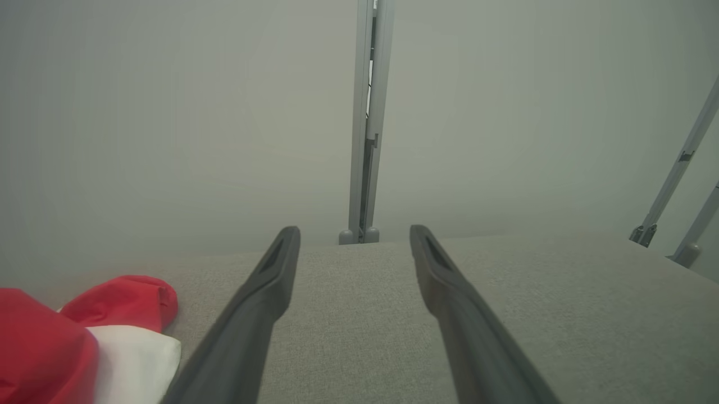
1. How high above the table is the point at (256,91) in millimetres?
Its height is 236 mm.
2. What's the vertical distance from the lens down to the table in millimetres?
It's 234 mm up.
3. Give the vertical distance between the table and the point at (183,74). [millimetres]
It's 262 mm up.
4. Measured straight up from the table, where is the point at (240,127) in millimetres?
Its height is 160 mm.
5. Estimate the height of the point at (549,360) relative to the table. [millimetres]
It's 0 mm up.
